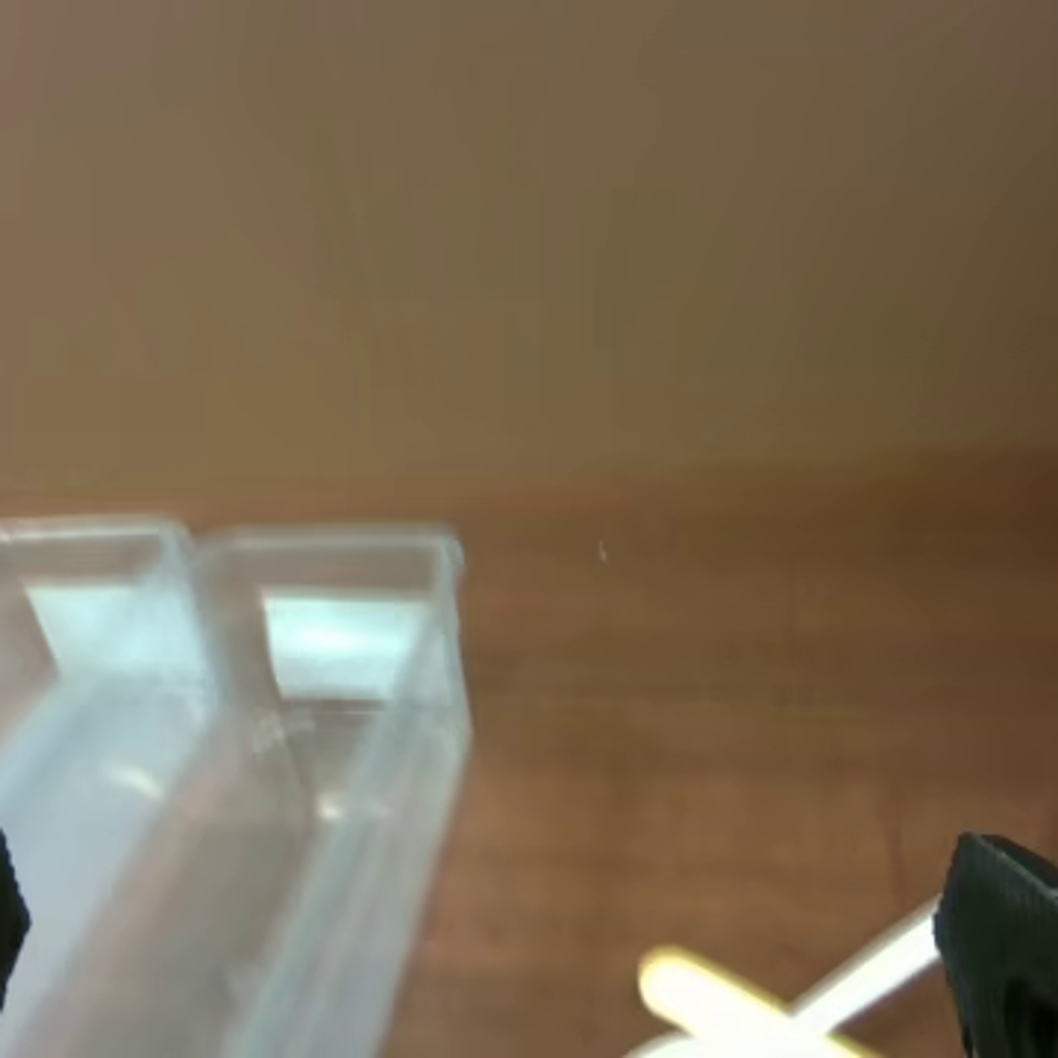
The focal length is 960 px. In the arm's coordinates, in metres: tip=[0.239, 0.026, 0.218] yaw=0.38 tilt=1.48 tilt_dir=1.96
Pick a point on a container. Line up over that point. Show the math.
Container: pixel (145, 695)
Going straight down, the gripper lands: below the picture
Gap right in the picture ~ -0.212 m
Gap up in the picture ~ 0.325 m
Picture right, in the arm's axes = (cos(yaw), sin(yaw)) = (cos(0.38), sin(0.38)) = (0.929, 0.371)
Picture up, in the arm's axes = (-sin(yaw), cos(yaw)) = (-0.371, 0.929)
Move = gap right * picture right + gap up * picture up = -0.212 * (0.929, 0.371) + 0.325 * (-0.371, 0.929) = (-0.318, 0.223) m
New position = tip + move = (0.239, 0.026) + (-0.318, 0.223) = (-0.079, 0.249) m
Distance to move = sqrt((-0.318)**2 + 0.223**2) = 0.388 m
Lined up before moving (within 0.02 m)? 0.388 >= 0.02, so no
